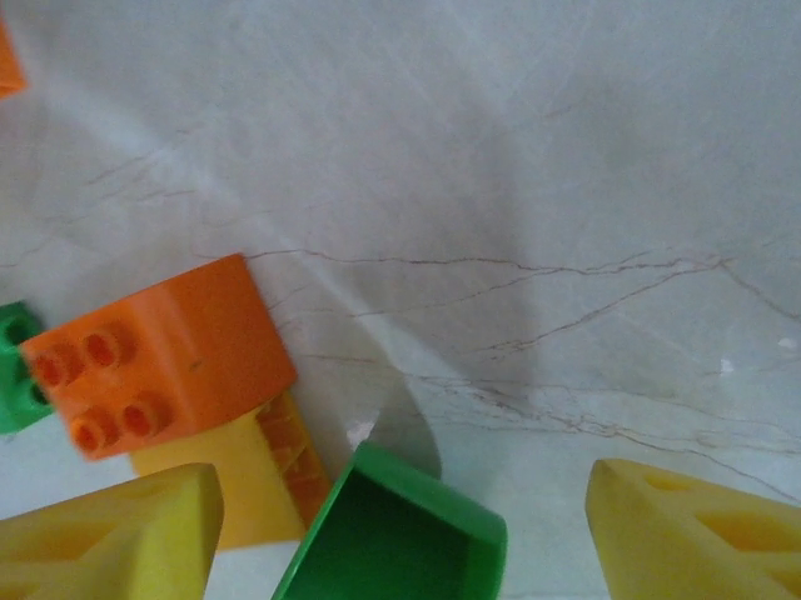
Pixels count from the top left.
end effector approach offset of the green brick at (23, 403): 3.2 cm.
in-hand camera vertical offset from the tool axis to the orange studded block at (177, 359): Up by 1.9 cm.
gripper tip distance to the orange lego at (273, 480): 3.1 cm.
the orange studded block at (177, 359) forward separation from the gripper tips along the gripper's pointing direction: 1.5 cm.
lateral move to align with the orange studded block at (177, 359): Left by 4.5 cm.
